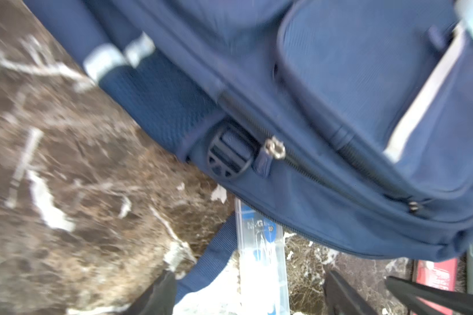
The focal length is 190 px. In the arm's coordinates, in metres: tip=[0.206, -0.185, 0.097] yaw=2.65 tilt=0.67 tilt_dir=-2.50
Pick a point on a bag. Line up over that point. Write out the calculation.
Bag: pixel (332, 105)
Spot straight below the gripper: (216, 246)
Error right in the image ≈ 0.048 m
Error up in the image ≈ 0.087 m
Image right, in the arm's axes = (cos(yaw), sin(yaw)) = (cos(2.65), sin(2.65)) = (-0.882, 0.472)
Image up, in the arm's axes = (-sin(yaw), cos(yaw)) = (-0.472, -0.882)
Move = error right * image right + error up * image up = 0.048 * (-0.882, 0.472) + 0.087 * (-0.472, -0.882) = (-0.083, -0.054) m
Target = tip + move = (0.206, -0.185) + (-0.083, -0.054) = (0.123, -0.239) m
Distance to move = sqrt((-0.083)^2 + (-0.054)^2) = 0.099 m
Lined up before the move (within 0.02 m)? 0.099 >= 0.02, so no
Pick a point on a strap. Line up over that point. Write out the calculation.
Strap: pixel (212, 263)
Spot straight below the gripper: (216, 246)
Error right in the image ≈ -0.004 m
Error up in the image ≈ -0.012 m
Image right, in the arm's axes = (cos(yaw), sin(yaw)) = (cos(2.65), sin(2.65)) = (-0.882, 0.472)
Image up, in the arm's axes = (-sin(yaw), cos(yaw)) = (-0.472, -0.882)
Move = error right * image right + error up * image up = -0.004 * (-0.882, 0.472) + (-0.012) * (-0.472, -0.882) = (0.009, 0.009) m
Target = tip + move = (0.206, -0.185) + (0.009, 0.009) = (0.215, -0.176) m
Distance to move = sqrt(0.009^2 + 0.009^2) = 0.013 m
Lined up before the move (within 0.02 m)? 0.013 < 0.02, so yes
